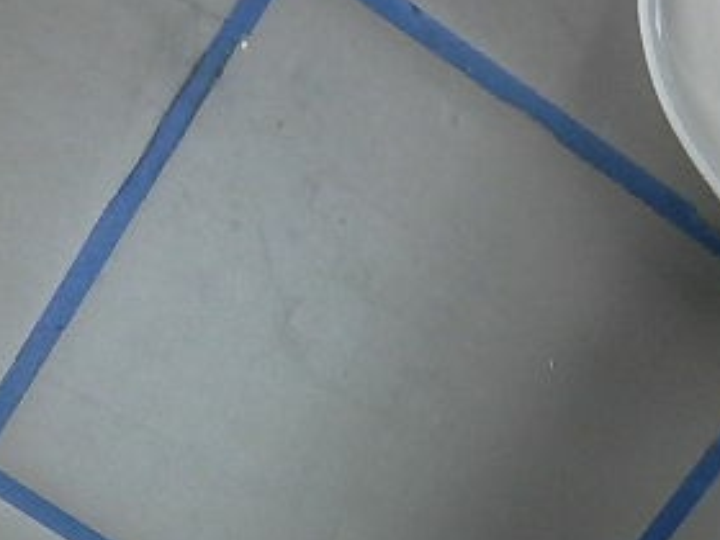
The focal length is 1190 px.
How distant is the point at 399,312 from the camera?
452mm

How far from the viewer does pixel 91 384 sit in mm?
462

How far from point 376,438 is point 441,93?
13.2cm

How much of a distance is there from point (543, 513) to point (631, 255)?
10.5 centimetres

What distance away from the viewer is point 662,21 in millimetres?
437

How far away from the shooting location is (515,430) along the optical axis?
452mm

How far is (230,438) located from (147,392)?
0.035 metres

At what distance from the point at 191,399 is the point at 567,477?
0.147 meters

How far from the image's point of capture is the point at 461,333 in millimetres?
451

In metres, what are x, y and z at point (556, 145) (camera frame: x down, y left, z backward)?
(-0.046, -0.073, -0.443)

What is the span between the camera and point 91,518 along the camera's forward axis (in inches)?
18.34

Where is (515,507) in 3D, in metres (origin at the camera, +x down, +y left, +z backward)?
(0.092, -0.060, -0.454)

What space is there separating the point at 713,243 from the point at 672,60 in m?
0.069

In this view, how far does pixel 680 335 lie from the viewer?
1.458 ft

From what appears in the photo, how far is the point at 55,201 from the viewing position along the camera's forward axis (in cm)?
45.8

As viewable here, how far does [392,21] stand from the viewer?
44.5cm

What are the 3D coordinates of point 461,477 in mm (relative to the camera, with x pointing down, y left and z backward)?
(80, -39, -455)

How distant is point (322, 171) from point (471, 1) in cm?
8.2
